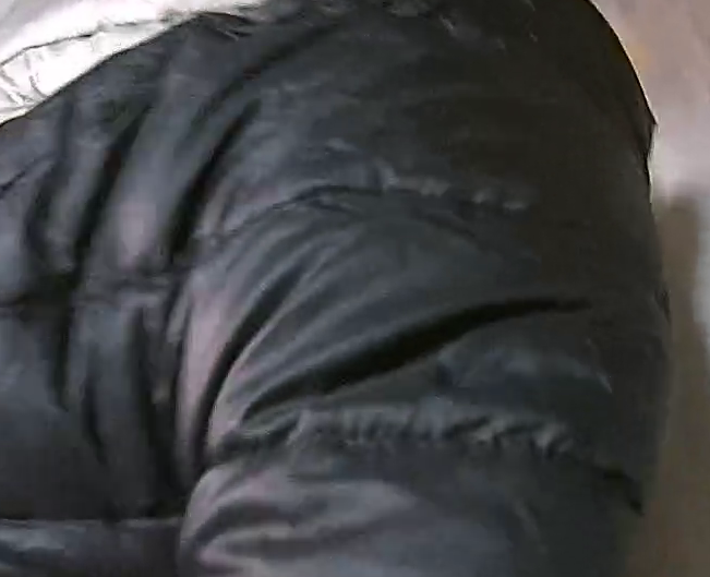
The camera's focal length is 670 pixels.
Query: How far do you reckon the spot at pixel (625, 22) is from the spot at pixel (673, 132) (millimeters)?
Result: My estimate is 199 mm.
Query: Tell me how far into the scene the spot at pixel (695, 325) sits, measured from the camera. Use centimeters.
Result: The camera is 17.5 cm from the spot at pixel (695, 325).
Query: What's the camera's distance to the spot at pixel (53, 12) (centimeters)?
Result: About 68.0 cm.
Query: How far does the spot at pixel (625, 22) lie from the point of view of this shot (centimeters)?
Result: Maybe 42.2 cm.
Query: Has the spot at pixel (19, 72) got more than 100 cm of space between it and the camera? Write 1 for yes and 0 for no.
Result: 0
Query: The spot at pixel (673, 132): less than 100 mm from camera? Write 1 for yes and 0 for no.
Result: 0
